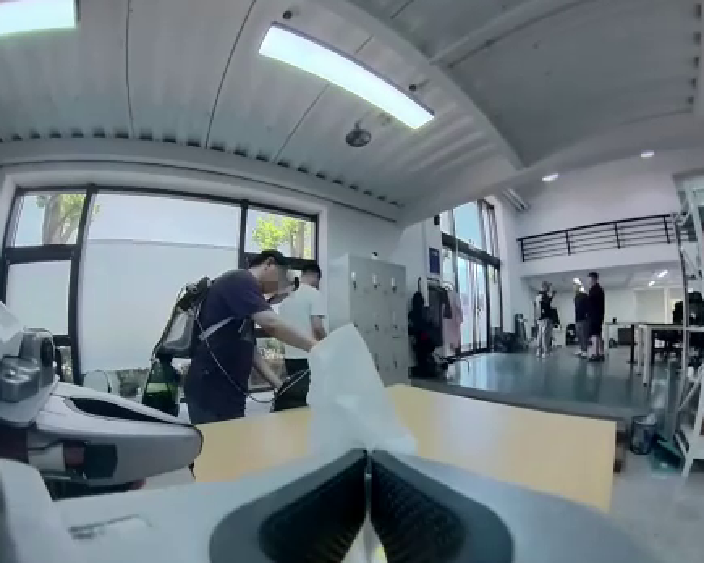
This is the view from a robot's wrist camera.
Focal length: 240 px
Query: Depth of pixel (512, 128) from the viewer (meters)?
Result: I'd estimate 1.84 meters.
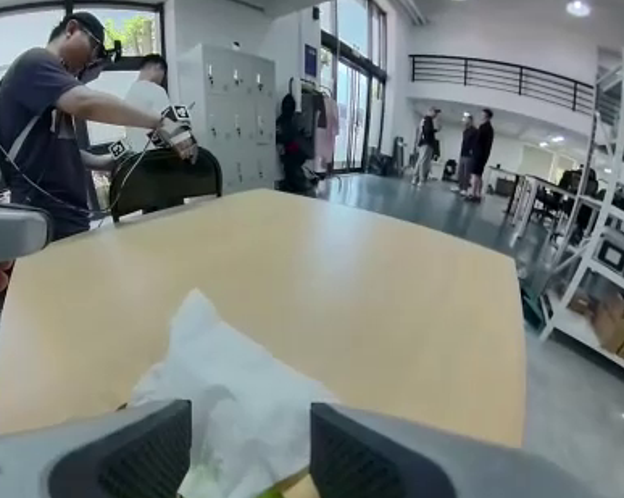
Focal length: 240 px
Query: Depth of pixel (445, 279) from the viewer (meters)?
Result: I'd estimate 0.46 meters.
